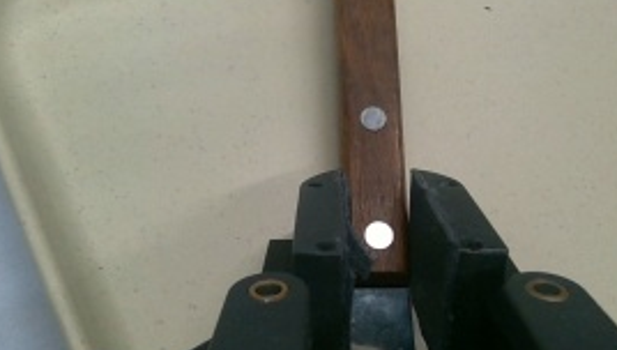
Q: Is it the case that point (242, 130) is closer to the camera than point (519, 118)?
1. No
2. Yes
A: 2
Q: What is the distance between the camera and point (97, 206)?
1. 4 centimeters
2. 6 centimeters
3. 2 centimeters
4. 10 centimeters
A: 4
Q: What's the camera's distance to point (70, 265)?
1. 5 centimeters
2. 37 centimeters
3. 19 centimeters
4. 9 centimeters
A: 4
